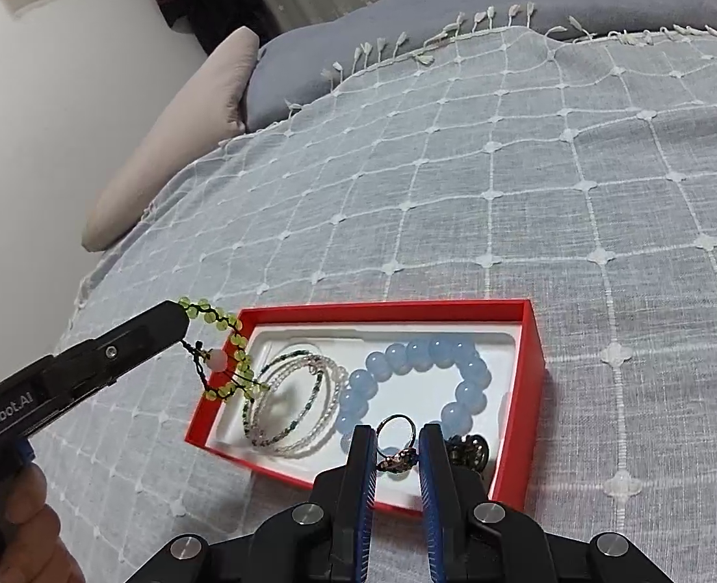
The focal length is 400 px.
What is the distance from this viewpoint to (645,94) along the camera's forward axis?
28.2 centimetres

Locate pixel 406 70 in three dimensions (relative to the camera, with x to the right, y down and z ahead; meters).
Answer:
(0.067, -0.353, 0.566)

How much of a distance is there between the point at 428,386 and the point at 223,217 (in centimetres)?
46.2

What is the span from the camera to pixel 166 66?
5.625 ft

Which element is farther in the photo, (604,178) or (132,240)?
(132,240)

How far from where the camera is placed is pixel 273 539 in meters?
0.07

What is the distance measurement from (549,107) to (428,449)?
14.64 inches

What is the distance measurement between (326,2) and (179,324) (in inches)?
91.62

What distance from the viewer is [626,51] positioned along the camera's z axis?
325 mm

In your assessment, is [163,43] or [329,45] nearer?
[329,45]

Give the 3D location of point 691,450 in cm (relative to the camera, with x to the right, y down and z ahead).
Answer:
(14.5, 6.6, 12.0)

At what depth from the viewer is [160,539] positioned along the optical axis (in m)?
0.24

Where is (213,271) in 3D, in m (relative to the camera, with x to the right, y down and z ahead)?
(-0.171, -0.027, 0.453)

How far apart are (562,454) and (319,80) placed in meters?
0.70

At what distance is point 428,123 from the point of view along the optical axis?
42.3cm

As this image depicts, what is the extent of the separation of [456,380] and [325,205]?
283mm

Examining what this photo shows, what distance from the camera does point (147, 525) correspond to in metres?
0.26

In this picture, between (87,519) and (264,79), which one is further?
(264,79)

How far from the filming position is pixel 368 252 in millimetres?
318

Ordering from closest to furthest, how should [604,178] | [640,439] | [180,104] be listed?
[640,439] < [604,178] < [180,104]

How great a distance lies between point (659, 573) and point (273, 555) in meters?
0.07

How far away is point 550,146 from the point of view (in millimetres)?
295

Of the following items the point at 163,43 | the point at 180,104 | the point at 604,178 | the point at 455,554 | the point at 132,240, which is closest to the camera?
the point at 455,554
